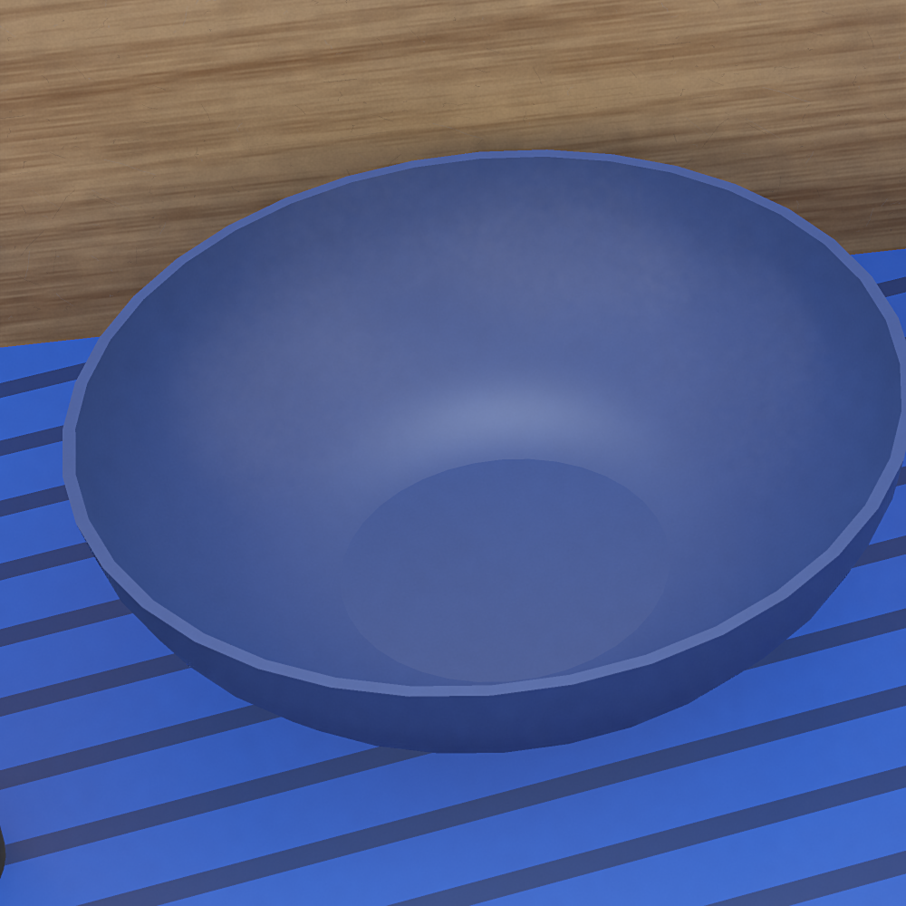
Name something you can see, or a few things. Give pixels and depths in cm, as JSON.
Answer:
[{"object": "bowl", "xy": [490, 446], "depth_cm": 81.6}]

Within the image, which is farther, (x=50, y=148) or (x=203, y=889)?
(x=50, y=148)

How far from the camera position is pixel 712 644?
68.2 cm

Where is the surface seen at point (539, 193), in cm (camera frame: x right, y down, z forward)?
(2.2, -6.5, 82.4)

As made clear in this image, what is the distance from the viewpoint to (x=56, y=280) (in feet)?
2.824

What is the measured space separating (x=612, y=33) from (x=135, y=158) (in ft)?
0.413

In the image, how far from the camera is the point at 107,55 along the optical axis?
2.682 feet

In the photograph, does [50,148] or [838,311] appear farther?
[50,148]

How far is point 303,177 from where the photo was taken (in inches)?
33.23

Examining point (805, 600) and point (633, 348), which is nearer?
point (805, 600)

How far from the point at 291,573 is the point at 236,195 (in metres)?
0.115

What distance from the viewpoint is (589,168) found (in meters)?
0.817

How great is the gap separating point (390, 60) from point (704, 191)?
87 millimetres

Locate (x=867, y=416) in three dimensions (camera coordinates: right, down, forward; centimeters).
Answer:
(9.6, -0.9, 76.1)

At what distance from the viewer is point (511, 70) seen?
826 mm

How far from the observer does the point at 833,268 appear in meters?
0.779

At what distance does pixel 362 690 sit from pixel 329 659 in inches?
3.28

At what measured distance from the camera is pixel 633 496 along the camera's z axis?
0.797m
